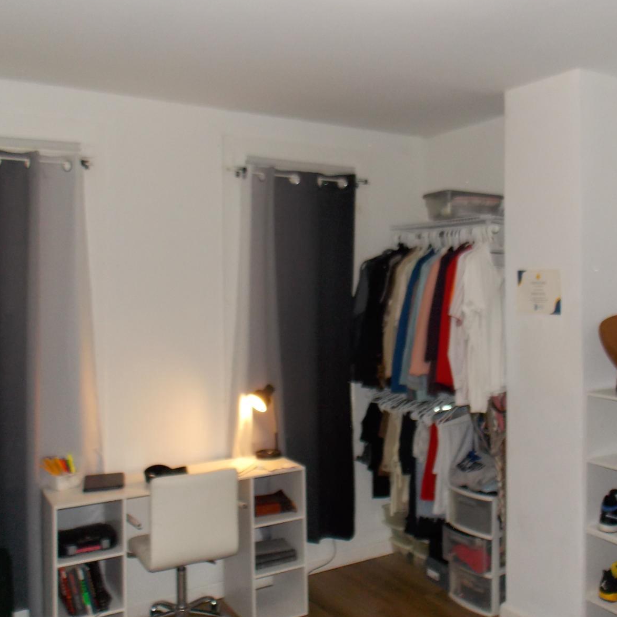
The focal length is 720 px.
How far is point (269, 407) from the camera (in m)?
3.827
